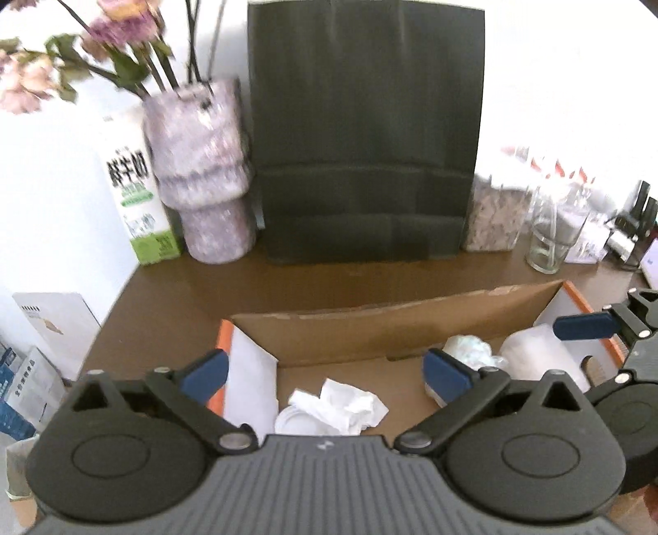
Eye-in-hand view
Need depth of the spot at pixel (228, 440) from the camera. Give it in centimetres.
5.9 cm
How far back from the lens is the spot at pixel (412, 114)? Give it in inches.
11.5 in
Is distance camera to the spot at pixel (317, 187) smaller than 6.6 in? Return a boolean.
false
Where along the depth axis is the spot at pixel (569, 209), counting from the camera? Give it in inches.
15.2 in
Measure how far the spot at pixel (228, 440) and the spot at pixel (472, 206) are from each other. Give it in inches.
15.7 in
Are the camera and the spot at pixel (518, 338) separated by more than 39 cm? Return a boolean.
false
